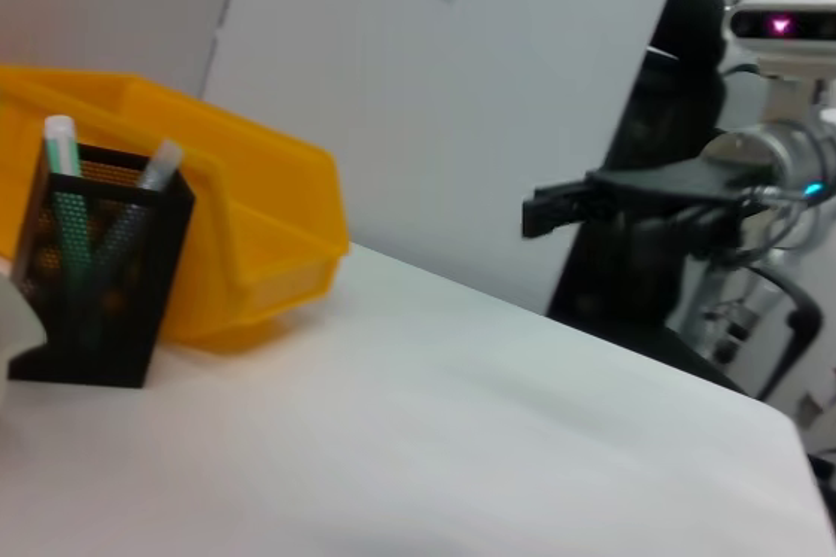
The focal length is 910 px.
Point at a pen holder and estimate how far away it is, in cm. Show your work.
Location: (100, 237)
Endpoints: (67, 382), (123, 152)
Apparent size = √((123 - 67)² + (382 - 152)²) = 237 px
Physical size ≈ 12.8 cm
Depth = focal length · physical size / apparent size = 910 · 12.8 / 237 = 49.1 cm
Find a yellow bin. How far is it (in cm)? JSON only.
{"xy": [266, 244], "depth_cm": 64.3}
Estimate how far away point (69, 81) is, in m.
0.623
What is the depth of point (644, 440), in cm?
63.6
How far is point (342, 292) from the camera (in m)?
0.733
